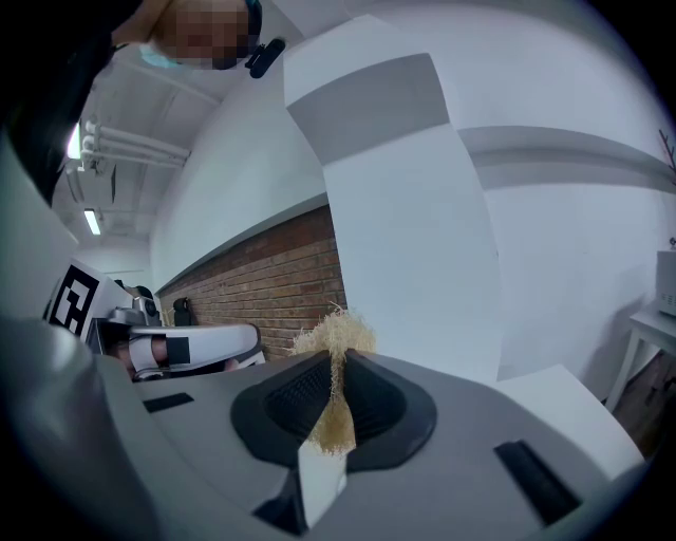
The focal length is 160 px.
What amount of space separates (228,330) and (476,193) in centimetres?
50.3

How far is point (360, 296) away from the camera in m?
0.43

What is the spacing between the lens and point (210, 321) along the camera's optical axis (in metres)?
1.21

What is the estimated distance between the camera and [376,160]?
1.255 ft

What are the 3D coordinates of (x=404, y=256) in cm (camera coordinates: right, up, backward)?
(15.7, 3.5, -37.4)

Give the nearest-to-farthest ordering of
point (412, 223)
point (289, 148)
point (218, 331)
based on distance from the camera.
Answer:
point (218, 331), point (412, 223), point (289, 148)

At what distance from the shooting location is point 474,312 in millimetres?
306

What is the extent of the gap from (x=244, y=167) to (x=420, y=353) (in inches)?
43.40

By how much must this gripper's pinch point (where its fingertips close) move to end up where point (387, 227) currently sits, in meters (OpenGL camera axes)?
(0.126, 0.161, -0.280)

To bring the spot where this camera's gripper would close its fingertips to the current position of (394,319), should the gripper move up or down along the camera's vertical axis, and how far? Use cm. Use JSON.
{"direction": "down", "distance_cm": 7.5}

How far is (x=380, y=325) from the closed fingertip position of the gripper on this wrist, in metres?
0.34

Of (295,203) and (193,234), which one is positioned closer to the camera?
(295,203)

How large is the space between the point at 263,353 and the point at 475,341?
1.08 meters

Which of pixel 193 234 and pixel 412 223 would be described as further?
pixel 193 234

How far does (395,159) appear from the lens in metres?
0.36

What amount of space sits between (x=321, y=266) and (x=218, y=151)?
1179mm

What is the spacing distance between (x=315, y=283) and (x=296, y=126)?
2.359ft

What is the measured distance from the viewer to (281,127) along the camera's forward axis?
58.2 centimetres

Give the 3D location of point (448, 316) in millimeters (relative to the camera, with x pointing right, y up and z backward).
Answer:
(262, -111, -335)

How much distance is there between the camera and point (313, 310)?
0.72 m

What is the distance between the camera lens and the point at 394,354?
0.40m

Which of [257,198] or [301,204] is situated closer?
[301,204]

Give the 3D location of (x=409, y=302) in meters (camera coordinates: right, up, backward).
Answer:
(0.172, -0.080, -0.374)

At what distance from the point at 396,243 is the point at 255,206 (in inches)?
25.41

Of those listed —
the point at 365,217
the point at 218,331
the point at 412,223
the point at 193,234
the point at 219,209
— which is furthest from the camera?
the point at 193,234

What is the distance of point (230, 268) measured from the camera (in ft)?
3.25

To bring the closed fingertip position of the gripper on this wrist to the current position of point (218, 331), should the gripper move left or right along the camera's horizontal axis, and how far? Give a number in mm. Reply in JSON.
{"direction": "left", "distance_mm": 84}
